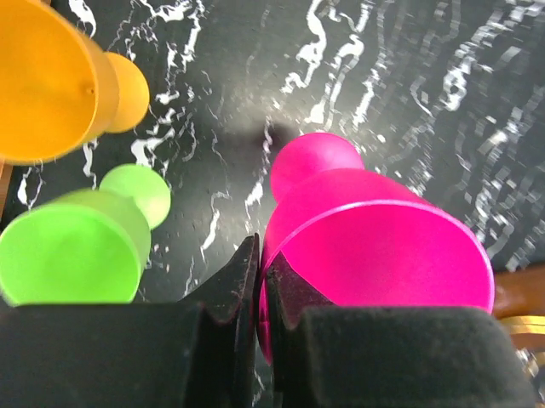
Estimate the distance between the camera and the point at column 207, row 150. Close to 35cm.
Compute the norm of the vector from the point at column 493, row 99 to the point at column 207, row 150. About 33cm, straight-line.
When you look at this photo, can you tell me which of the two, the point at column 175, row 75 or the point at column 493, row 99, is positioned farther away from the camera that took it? I think the point at column 493, row 99.
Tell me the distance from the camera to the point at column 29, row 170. Around 34cm.
